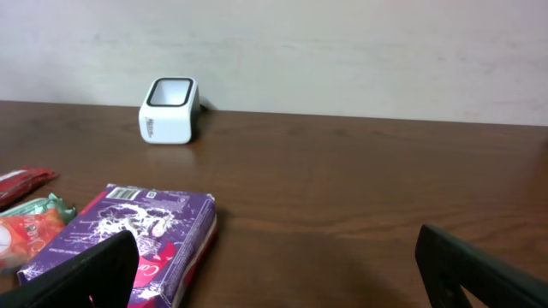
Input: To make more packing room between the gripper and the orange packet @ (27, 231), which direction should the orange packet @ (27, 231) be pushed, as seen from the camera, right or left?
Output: left
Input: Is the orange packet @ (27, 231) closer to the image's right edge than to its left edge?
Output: no
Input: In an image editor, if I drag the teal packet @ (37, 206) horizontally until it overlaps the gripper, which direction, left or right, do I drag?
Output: right
